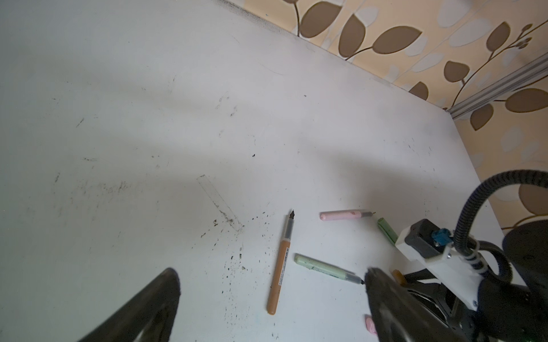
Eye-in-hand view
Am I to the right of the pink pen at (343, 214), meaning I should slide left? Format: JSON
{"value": false}
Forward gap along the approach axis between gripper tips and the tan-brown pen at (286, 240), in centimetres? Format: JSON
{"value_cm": 13.2}
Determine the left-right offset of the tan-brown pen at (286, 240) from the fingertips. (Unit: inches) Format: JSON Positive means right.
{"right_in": 0.8}
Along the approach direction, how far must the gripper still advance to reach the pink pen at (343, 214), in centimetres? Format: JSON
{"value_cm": 19.2}
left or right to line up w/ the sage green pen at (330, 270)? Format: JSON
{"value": "right"}
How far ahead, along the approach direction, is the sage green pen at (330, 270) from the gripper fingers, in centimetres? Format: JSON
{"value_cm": 12.1}
